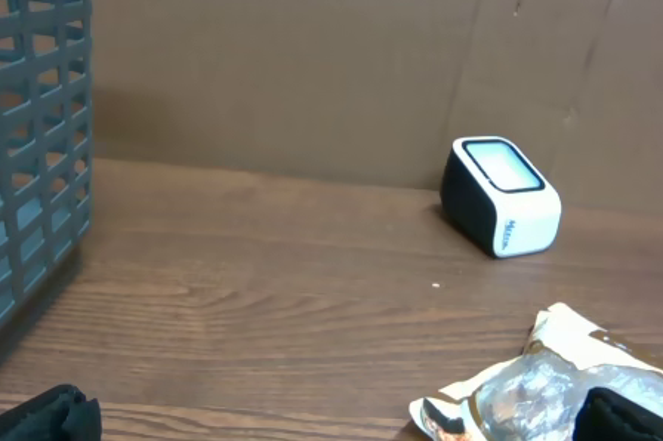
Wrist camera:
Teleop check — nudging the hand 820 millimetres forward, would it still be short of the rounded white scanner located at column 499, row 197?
no
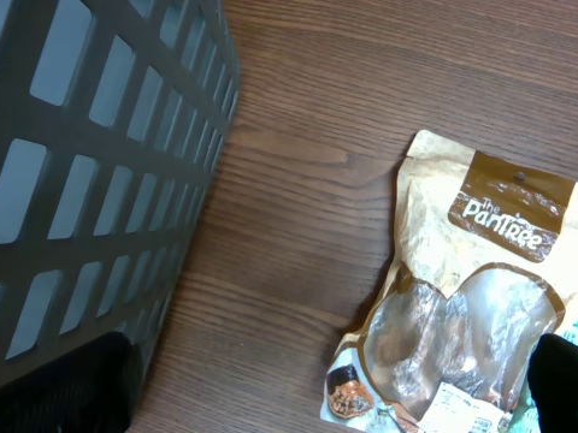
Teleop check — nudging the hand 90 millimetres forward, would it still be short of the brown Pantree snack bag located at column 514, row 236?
yes
